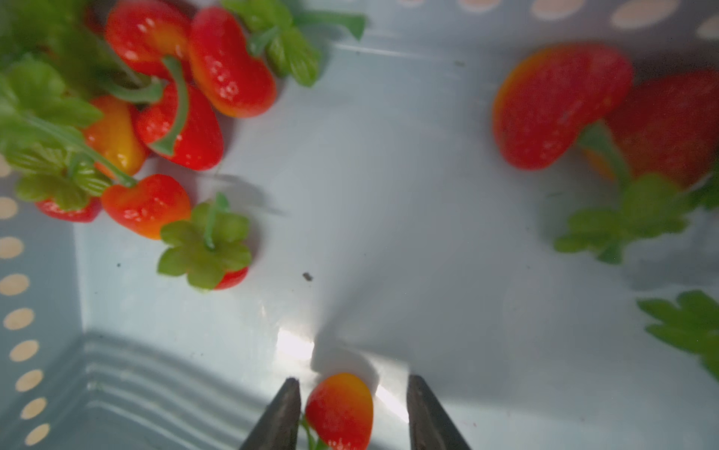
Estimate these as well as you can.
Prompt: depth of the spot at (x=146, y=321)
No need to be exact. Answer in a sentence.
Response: Relative to the camera, the spot at (x=146, y=321) sits at a depth of 12 cm.

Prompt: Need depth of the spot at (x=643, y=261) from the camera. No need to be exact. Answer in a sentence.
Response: The spot at (x=643, y=261) is at a depth of 7 cm.

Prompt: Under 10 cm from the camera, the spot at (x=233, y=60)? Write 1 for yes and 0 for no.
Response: 1

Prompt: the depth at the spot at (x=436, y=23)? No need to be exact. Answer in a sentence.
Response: From where the picture was taken, the spot at (x=436, y=23) is about 7 cm away.

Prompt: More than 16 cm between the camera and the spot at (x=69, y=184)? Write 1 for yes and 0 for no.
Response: 0

